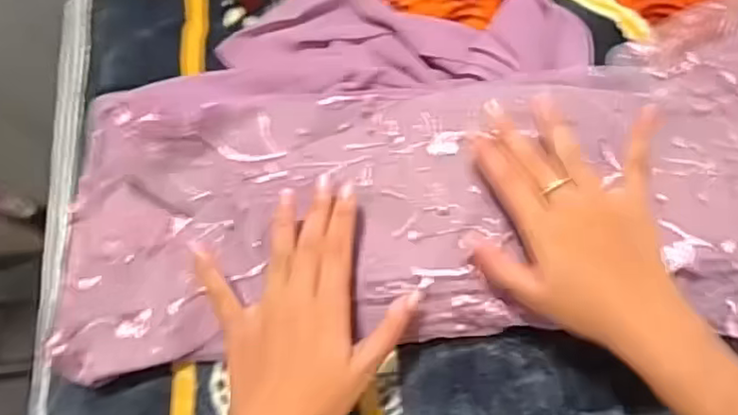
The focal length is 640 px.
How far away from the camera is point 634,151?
361 millimetres

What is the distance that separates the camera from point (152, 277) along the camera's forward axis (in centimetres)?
45.5

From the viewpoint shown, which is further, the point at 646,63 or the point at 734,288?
the point at 646,63

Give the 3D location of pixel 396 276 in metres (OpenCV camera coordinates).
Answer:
(0.020, 0.044, 0.413)

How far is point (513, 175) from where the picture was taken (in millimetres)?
365

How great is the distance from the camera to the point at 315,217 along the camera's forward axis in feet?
1.327

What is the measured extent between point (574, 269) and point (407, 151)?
0.148 metres

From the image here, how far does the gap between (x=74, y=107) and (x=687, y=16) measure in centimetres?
49.0

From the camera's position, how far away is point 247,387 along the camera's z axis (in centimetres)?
37.1

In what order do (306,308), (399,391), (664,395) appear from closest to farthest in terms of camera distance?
(664,395)
(306,308)
(399,391)

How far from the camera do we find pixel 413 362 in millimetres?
434

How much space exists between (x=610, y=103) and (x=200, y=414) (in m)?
0.342

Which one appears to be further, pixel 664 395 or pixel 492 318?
pixel 492 318

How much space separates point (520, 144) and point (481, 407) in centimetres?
17.8

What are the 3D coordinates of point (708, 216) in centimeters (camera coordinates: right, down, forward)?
(22.2, 0.6, 38.8)

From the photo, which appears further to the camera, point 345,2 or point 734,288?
point 345,2

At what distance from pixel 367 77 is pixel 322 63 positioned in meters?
0.039

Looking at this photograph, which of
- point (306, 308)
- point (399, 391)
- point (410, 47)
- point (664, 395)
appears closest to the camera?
point (664, 395)

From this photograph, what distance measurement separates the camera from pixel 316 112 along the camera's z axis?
18.70 inches

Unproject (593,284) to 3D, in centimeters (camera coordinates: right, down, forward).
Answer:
(12.4, 4.2, 33.7)

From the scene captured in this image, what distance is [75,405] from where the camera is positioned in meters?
0.454

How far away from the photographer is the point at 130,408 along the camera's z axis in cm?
44.9

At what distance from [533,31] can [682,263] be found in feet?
0.656
